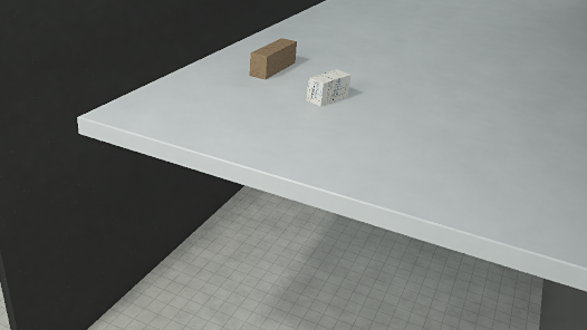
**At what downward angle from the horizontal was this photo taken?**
29°.

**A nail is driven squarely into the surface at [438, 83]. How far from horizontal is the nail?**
90°.

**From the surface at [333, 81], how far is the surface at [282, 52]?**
0.171 m.

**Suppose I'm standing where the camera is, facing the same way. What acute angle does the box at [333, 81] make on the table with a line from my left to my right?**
47°.

